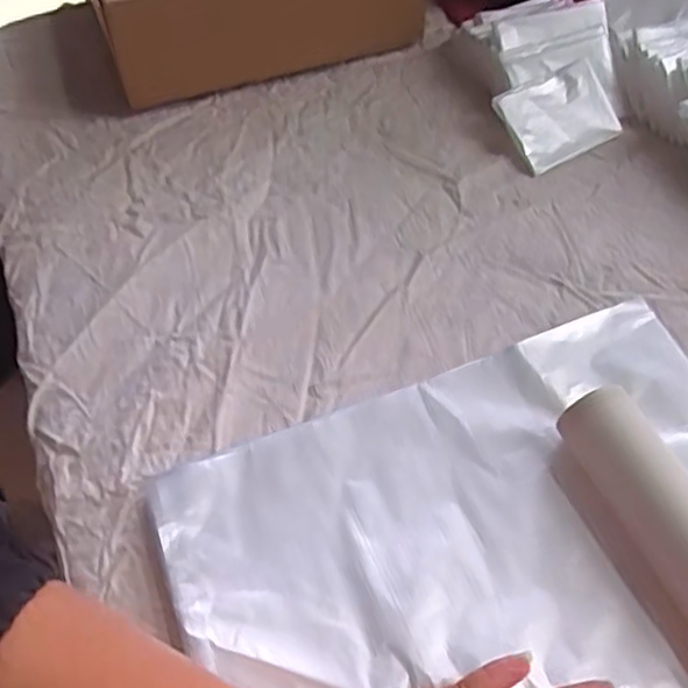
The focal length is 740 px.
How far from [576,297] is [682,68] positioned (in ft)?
0.678

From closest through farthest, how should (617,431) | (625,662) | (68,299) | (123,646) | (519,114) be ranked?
(123,646) → (625,662) → (617,431) → (68,299) → (519,114)

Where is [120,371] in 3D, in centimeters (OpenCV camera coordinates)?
(-13.5, 1.7, 44.3)

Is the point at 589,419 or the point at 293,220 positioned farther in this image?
the point at 293,220

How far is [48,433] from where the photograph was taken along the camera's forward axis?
0.430 metres

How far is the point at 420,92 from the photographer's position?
1.979 feet

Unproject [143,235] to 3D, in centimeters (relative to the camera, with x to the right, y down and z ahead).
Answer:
(-14.0, -7.5, 51.3)

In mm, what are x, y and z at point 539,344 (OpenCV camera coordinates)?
(112, 0, 430)

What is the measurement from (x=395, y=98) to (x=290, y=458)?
1.108ft

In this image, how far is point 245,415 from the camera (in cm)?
42.4

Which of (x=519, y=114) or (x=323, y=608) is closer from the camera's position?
(x=323, y=608)

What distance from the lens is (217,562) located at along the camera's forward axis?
35.8cm

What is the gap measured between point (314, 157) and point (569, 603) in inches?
14.23

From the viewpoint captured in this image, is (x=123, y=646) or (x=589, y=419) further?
(x=589, y=419)

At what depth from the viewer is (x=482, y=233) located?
1.654 ft

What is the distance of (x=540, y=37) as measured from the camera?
571 millimetres

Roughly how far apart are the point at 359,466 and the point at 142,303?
182 mm

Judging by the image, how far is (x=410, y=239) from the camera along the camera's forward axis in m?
0.506

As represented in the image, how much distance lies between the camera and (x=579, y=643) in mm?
338

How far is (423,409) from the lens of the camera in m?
0.417

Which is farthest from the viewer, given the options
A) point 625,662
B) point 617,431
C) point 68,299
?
point 68,299

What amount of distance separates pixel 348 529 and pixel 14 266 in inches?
12.30

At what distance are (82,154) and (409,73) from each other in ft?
0.887
